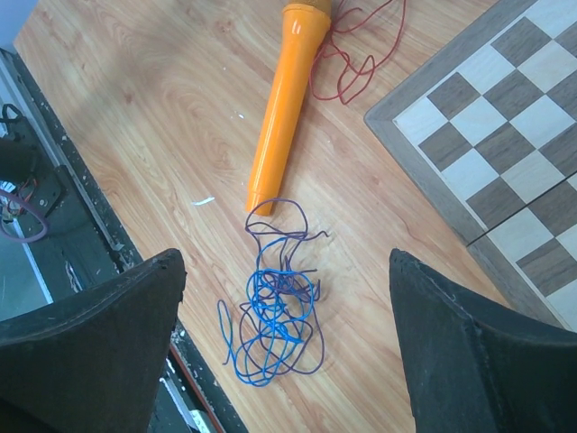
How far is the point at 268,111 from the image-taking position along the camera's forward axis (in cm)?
38.5

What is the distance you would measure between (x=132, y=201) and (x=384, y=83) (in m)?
0.343

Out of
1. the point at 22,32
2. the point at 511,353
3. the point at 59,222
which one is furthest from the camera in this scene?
the point at 22,32

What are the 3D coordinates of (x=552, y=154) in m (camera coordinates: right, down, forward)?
(0.191, -0.045, 0.272)

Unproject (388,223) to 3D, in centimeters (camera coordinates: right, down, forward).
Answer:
(9.0, 0.6, 34.6)

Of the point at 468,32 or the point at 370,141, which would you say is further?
the point at 370,141

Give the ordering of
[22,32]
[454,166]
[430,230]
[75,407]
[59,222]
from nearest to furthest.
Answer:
[75,407], [454,166], [430,230], [59,222], [22,32]

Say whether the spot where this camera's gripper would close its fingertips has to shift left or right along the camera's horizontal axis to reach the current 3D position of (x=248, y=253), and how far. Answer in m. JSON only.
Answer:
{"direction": "left", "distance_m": 0.040}

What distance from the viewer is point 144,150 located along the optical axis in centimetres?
50.6

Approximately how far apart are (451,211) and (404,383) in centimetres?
14.9

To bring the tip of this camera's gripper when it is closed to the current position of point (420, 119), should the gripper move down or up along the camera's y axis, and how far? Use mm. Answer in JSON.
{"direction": "up", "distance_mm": 98}

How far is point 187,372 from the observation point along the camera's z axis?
1.437ft

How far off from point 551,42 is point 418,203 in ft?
0.508

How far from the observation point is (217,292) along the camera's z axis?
422 millimetres

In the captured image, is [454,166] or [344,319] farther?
[344,319]

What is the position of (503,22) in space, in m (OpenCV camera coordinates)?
(0.172, -0.155, 0.301)

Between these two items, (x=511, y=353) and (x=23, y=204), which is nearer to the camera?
(x=511, y=353)

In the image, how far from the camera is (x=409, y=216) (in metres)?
0.338

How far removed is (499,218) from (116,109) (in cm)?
50.0

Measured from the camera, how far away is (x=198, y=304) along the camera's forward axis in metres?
0.431

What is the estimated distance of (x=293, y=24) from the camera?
37.2 centimetres

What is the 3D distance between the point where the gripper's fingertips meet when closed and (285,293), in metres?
0.219

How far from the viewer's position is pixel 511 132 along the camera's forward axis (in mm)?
287

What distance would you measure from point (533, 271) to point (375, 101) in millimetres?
200

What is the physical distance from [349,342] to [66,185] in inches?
18.36

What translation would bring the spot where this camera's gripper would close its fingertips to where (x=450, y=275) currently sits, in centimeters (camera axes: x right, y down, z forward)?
(13.6, 3.2, 16.7)

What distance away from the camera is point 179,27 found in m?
0.509
